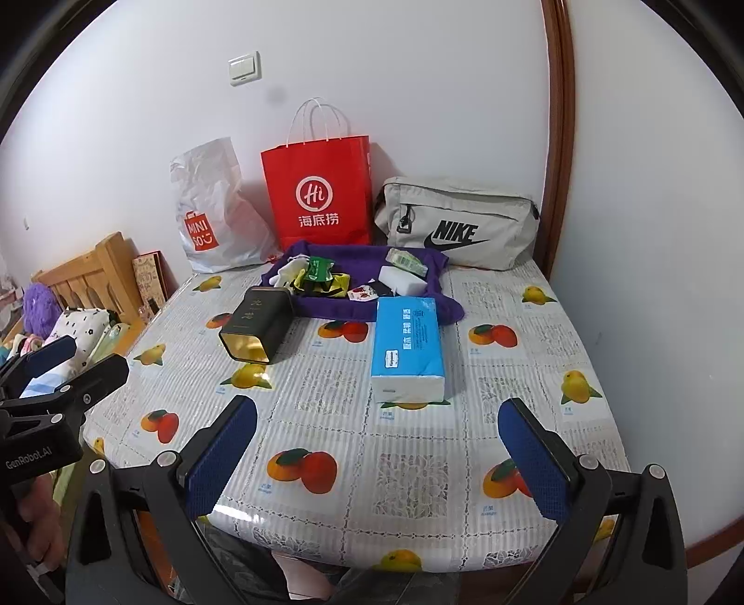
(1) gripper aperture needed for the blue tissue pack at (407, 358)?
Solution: Close to 8.4 centimetres.
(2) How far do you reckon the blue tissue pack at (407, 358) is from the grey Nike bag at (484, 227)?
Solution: Roughly 37.6 centimetres in a straight line.
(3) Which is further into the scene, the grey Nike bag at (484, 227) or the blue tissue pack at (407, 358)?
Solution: The grey Nike bag is the more distant one.
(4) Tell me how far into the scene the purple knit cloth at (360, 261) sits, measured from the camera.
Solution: Somewhere near 63.2 centimetres.
